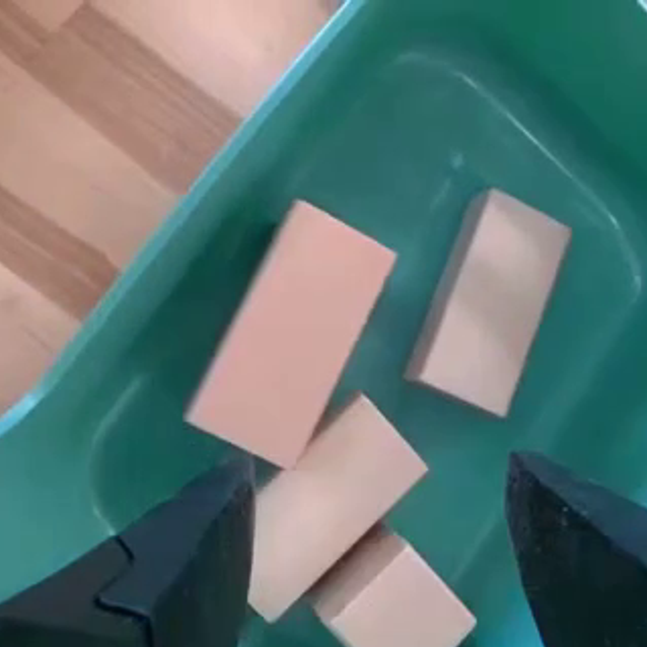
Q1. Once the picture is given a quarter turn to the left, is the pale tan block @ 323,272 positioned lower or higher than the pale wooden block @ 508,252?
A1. lower

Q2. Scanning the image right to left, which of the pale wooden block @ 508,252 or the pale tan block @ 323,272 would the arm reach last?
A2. the pale tan block

